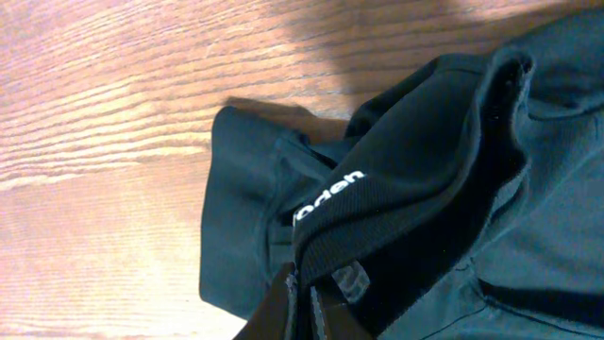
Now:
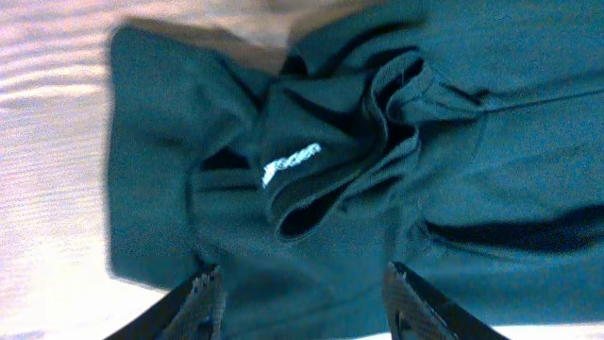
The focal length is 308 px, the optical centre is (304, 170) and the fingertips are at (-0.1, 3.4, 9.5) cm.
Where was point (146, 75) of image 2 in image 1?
[240, 142]
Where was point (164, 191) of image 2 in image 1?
[248, 235]
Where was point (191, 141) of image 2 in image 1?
[271, 197]
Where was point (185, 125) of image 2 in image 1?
[267, 183]
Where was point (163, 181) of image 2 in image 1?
[247, 227]
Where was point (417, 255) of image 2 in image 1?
[470, 315]
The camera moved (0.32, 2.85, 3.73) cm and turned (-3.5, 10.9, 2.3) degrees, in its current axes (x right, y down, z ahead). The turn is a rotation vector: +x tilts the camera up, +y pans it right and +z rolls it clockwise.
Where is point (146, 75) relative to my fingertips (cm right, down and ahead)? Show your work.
Same point in image 1: (240, 142)
Lens distortion: small
Corrected for the turn = (240, 142) rotated by (3.5, -10.9, -2.3) degrees = (173, 125)
Shift in y = 125 - 75 = 50 px
Pixels from centre = 125 - 170 = -45 px
Depth = (focal length * move down - pixels from centre * move ahead) / shift = (308 * 2.85 - (-45) * 3.73) / 50 = (877.8 - (-167.85)) / 50 = 1045.65 / 50 = 20.9 cm
Right of the camera = (x - centre x) * depth / focal length = (146 - 304) * 20.9 / 308 = -10.7 cm
Down from the camera = (y - centre y) * depth / focal length = (75 - 170) * 20.9 / 308 = -6.4 cm
From the fingertips = (right, down, depth) - fingertips = (-10.7, -6.4, 20.9) - (-0.1, 3.4, 9.5) = (-10.6, -9.8, 11.4) cm
Is that point where the fingertips would close? no
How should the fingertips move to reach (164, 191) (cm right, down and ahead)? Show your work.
Same point in image 1: (248, 235)
Lens distortion: small
Corrected for the turn = (248, 235) rotated by (3.5, -10.9, -2.3) degrees = (188, 222)
Shift in y = 222 - 191 = 31 px
Pixels from centre = 222 - 170 = 52 px
Depth = (focal length * move down - pixels from centre * move ahead) / shift = (308 * 2.85 - 52 * 3.73) / 31 = (877.8 - 193.96) / 31 = 683.84 / 31 = 22.1 cm
Right of the camera = (x - centre x) * depth / focal length = (164 - 304) * 22.1 / 308 = -10.0 cm
Down from the camera = (y - centre y) * depth / focal length = (191 - 170) * 22.1 / 308 = 1.5 cm
From the fingertips = (right, down, depth) - fingertips = (-10.0, 1.5, 22.1) - (-0.1, 3.4, 9.5) = (-9.9, -1.9, 12.6) cm
Is that point where the fingertips would close? no
